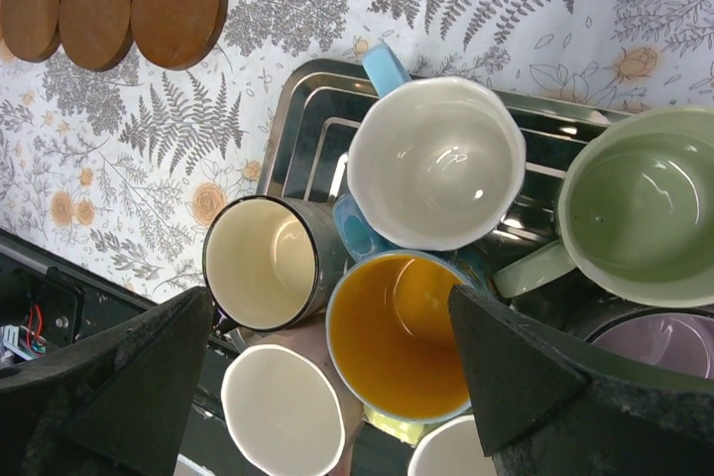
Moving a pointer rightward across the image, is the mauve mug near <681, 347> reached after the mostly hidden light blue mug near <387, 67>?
yes

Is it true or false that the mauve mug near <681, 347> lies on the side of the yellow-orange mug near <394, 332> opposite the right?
false

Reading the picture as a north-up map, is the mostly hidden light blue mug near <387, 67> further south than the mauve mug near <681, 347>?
no

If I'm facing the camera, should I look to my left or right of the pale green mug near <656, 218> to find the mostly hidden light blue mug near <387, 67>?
right

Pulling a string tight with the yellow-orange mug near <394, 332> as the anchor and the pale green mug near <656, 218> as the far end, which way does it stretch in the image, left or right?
right

